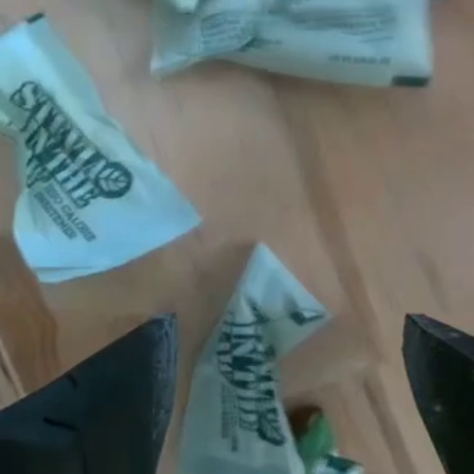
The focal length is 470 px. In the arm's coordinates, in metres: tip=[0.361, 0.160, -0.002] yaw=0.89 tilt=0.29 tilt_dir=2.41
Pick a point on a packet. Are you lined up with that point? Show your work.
Packet: at (103, 208)
Going straight down, the gripper lands at: (293, 326)
Offset right in the image ≈ -0.042 m
Offset up in the image ≈ 0.029 m
Image right, in the arm's axes = (cos(yaw), sin(yaw)) = (cos(0.89), sin(0.89)) = (0.629, 0.777)
Image up, in the arm's axes = (-sin(yaw), cos(yaw)) = (-0.777, 0.629)
Move = offset right · image right + offset up · image up = -0.042 · (0.629, 0.777) + 0.029 · (-0.777, 0.629) = (-0.049, -0.014) m
Goal = tip + move = (0.361, 0.160) + (-0.049, -0.014) = (0.312, 0.146) m
Length of the move = √((-0.049)² + (-0.014)²) = 0.051 m
Lined up (within 0.02 m)? 0.051 ≥ 0.02, so no
